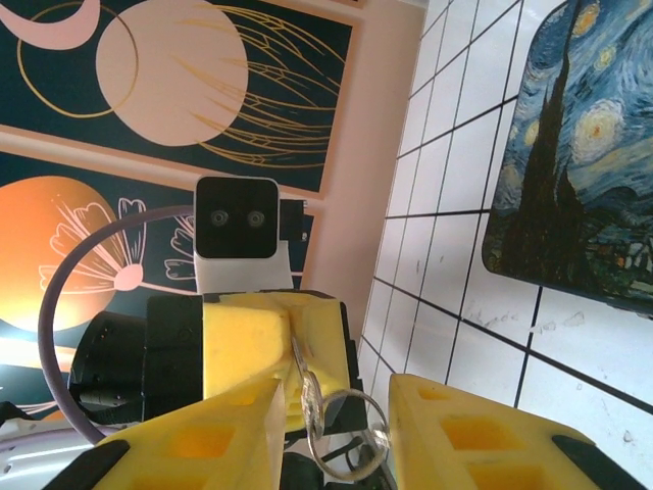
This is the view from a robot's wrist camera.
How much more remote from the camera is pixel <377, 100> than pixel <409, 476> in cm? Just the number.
65.3
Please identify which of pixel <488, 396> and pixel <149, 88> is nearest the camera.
pixel <488, 396>
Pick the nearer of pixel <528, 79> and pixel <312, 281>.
pixel <528, 79>
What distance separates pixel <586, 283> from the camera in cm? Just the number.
13.7
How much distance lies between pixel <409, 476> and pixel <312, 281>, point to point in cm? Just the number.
65.8
